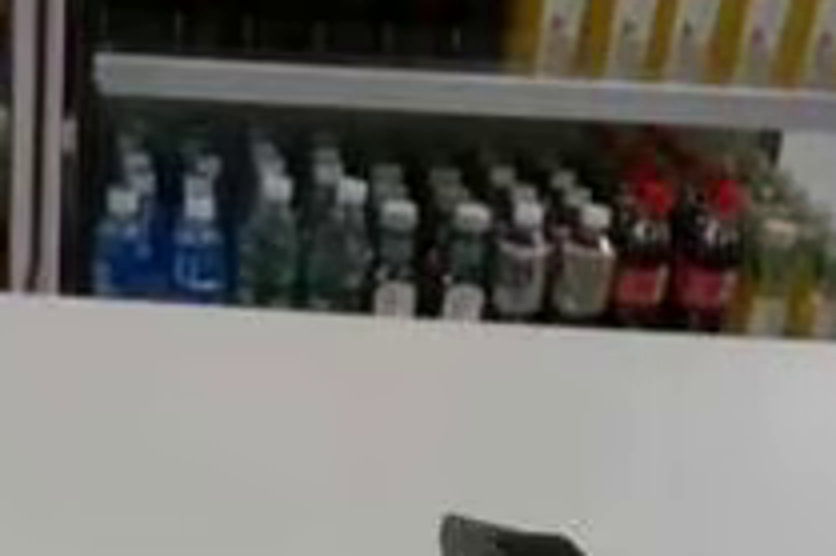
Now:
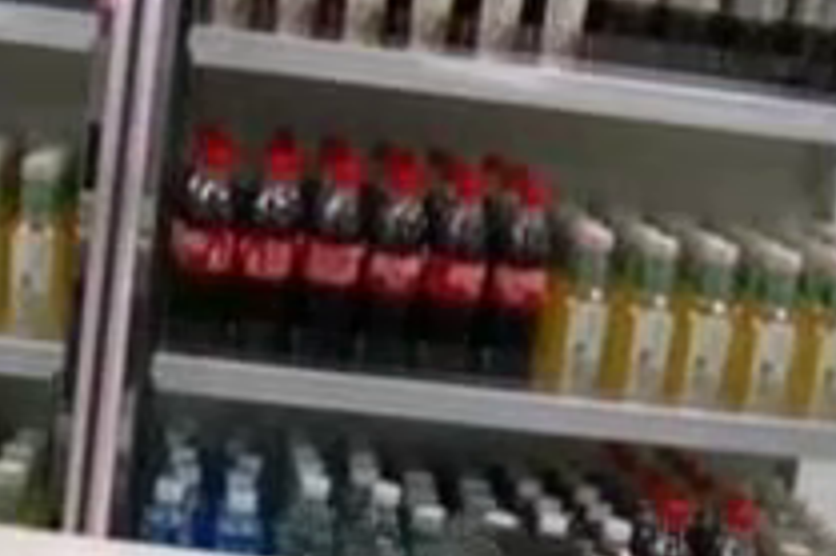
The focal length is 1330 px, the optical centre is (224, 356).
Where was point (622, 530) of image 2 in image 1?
[600, 215]
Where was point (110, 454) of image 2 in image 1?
[57, 167]
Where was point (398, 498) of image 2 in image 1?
[364, 194]
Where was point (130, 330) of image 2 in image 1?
[67, 29]
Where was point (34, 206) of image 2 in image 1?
out of view
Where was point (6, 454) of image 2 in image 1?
out of view
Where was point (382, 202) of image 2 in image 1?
out of view
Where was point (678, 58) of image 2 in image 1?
out of view
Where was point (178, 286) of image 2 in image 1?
out of view
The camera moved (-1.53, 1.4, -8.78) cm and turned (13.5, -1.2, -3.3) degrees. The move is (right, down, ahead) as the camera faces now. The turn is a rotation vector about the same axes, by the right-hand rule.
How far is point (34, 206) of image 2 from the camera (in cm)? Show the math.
Match in image 1: out of view, so can't triangulate
Depth by eye ≈ 145.5 cm
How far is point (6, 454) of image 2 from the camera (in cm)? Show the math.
Match in image 1: out of view, so can't triangulate
Depth by eye ≈ 154.3 cm
